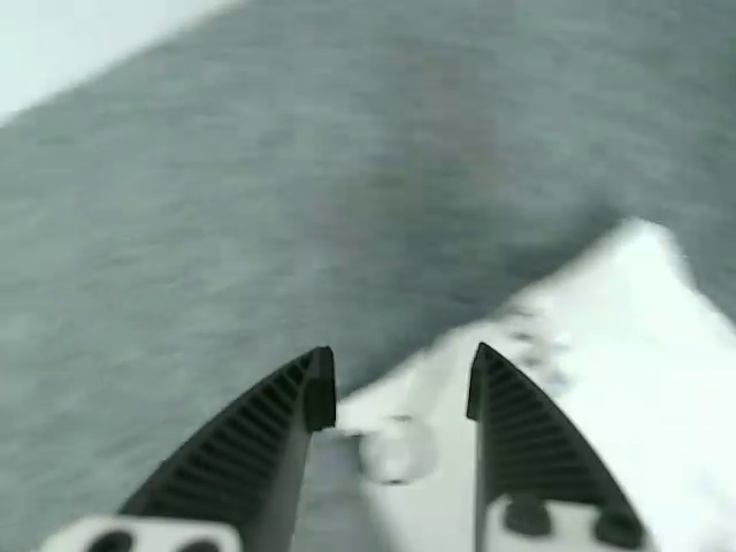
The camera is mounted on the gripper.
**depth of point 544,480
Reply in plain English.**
Looking through the camera, point 544,480 is about 0.085 m away.

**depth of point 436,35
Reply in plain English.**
Looking through the camera, point 436,35 is about 0.283 m away.

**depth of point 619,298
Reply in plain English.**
Looking through the camera, point 619,298 is about 0.248 m away.

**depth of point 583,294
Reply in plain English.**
Looking through the camera, point 583,294 is about 0.250 m away.

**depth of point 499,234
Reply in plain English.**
Looking through the camera, point 499,234 is about 0.259 m away.

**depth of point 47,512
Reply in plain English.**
Looking through the camera, point 47,512 is about 0.245 m away.

